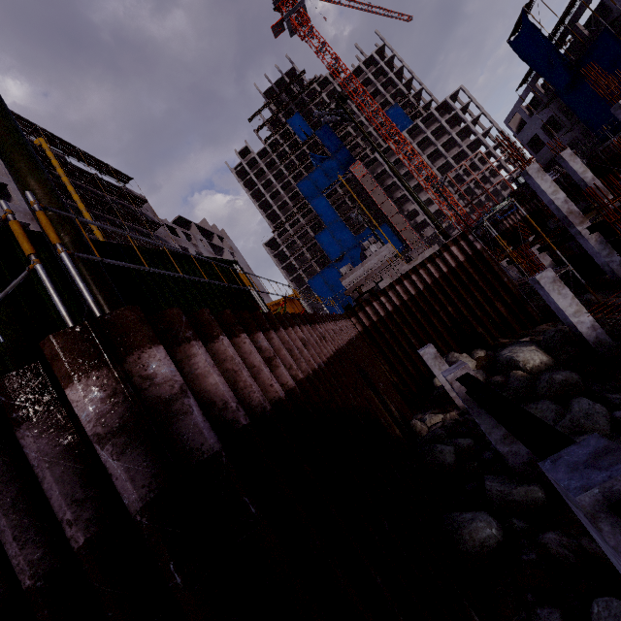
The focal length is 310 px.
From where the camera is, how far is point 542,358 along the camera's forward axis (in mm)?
11906

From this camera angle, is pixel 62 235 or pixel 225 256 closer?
pixel 62 235

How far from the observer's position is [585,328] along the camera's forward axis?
36.4ft

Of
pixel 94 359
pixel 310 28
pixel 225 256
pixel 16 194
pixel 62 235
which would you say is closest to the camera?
pixel 94 359

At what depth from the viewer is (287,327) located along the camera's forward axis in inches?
222

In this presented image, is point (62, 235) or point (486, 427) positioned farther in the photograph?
point (486, 427)

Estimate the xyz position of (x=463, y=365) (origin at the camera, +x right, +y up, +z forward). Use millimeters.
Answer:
(3636, -1304, 7387)

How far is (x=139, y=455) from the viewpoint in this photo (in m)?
1.93

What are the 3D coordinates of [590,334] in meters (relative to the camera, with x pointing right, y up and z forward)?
(9.96, -0.85, 11.05)

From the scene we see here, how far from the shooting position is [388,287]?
1716cm

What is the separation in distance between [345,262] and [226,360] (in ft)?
243

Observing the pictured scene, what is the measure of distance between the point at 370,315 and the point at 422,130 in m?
79.9

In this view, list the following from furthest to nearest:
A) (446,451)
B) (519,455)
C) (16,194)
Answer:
(16,194) > (446,451) > (519,455)

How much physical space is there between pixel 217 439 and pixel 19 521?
1.39m

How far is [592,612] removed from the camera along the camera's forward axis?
426cm

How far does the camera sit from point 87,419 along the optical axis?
75.9 inches

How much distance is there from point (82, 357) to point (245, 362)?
1731 mm

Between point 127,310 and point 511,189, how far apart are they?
270ft

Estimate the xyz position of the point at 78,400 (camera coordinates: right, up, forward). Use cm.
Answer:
(-146, -56, 195)

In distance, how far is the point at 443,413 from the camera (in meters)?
12.3

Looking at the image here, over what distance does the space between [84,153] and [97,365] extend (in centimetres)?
4364

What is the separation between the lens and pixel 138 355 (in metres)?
2.16
